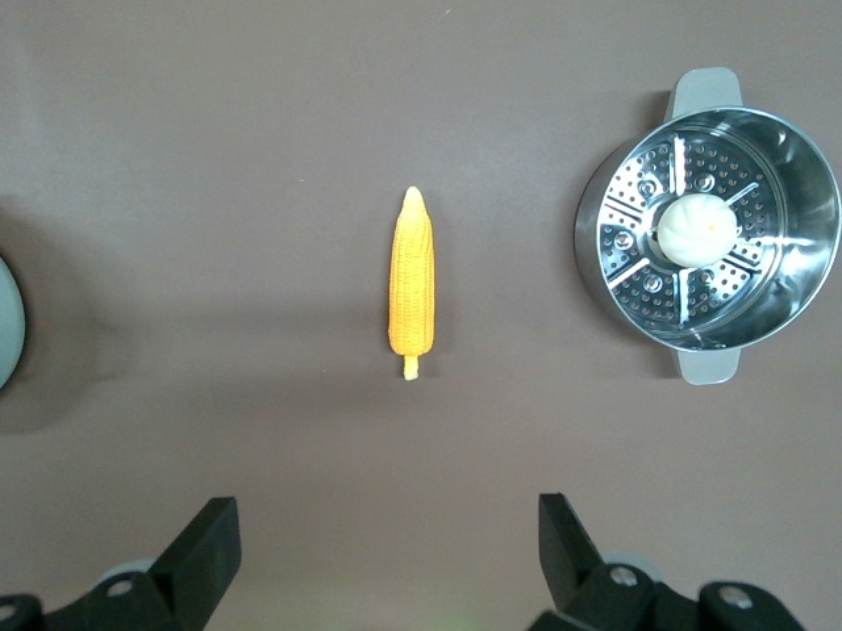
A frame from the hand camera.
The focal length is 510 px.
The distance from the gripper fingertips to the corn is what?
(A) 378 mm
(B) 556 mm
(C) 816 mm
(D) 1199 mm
(A) 378 mm
